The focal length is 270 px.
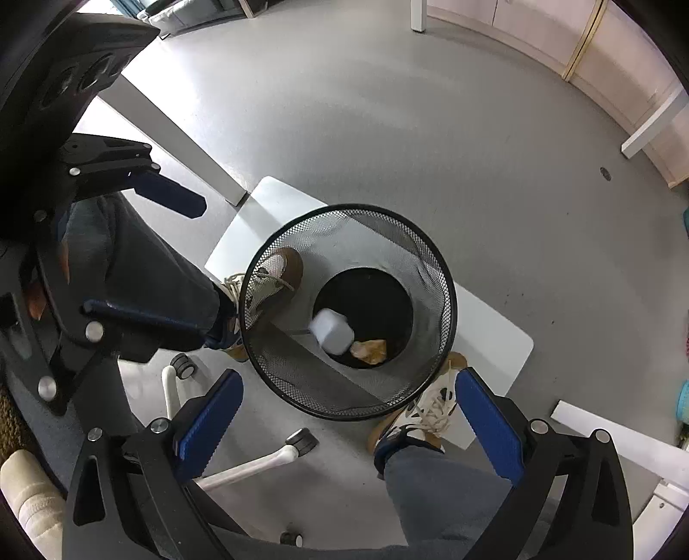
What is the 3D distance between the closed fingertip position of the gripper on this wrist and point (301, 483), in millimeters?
537

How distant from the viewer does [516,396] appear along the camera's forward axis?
428 millimetres

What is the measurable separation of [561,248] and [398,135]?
1.522 ft

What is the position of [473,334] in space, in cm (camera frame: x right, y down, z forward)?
(23.5, 7.1, 45.3)

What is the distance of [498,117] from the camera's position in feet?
1.69

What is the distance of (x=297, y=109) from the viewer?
0.59 m

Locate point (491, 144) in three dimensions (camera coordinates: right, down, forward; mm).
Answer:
(359, -378, 507)

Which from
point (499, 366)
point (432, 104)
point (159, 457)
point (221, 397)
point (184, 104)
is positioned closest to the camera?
point (159, 457)

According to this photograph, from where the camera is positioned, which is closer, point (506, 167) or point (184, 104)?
point (506, 167)

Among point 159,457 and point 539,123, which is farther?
point 539,123

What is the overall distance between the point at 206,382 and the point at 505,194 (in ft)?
2.65

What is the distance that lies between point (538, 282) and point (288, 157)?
63.0cm

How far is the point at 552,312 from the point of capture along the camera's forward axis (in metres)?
0.44

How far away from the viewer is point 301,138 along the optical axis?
1.871ft

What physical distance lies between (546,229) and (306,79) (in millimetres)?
789

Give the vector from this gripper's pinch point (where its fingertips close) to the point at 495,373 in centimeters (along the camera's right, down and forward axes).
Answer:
(28.5, 11.1, 30.8)

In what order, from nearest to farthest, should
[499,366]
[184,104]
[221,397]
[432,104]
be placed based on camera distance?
[221,397], [499,366], [432,104], [184,104]

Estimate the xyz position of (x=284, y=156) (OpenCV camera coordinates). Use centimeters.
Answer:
(-15.0, -34.0, 56.7)

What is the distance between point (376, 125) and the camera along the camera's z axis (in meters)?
0.55

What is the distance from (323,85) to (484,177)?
1.720 ft

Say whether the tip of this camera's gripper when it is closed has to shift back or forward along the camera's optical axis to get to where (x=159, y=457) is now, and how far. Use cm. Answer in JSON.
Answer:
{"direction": "back", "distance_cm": 8.0}

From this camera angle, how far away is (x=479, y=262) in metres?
0.47

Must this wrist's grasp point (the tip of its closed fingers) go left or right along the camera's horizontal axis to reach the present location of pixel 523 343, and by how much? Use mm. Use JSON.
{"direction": "right", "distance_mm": 349}

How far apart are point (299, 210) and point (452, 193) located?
32.3 centimetres

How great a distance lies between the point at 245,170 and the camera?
576 mm

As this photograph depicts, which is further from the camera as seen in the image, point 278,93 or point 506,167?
point 278,93

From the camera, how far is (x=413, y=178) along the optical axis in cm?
51.7
